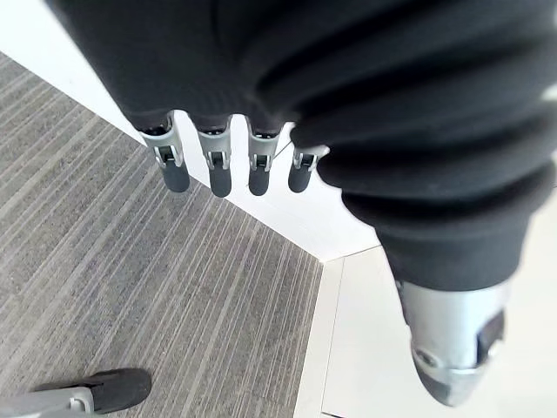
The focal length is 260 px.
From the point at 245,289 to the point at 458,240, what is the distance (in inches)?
27.42

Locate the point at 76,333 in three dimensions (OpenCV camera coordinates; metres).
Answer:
(-0.376, 0.211, 0.473)

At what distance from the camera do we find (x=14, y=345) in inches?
16.57

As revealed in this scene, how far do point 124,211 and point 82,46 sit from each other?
2.084 feet

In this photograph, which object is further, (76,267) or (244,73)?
(76,267)

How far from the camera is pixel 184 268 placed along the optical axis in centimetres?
63.8

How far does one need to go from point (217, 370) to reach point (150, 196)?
0.441 metres

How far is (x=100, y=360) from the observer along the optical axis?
1.584ft

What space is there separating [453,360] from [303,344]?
0.742m

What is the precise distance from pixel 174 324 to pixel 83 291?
18.8 cm

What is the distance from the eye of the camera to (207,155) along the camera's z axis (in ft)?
0.512

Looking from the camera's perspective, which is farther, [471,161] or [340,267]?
[340,267]

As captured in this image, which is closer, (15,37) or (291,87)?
(291,87)

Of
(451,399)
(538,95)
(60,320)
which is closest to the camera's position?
(538,95)

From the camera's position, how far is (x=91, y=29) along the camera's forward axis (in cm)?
5.3

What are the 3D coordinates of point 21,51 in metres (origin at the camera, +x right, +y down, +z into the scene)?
(-0.555, -0.345, 0.541)

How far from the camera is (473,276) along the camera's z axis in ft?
0.224

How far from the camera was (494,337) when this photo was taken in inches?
3.30

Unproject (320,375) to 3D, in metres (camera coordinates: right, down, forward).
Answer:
(0.090, 0.407, 0.676)

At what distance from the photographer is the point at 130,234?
596 millimetres

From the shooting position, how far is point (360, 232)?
2.361ft

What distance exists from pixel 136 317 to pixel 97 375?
112mm

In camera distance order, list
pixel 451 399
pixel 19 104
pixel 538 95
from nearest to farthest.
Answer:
1. pixel 538 95
2. pixel 451 399
3. pixel 19 104
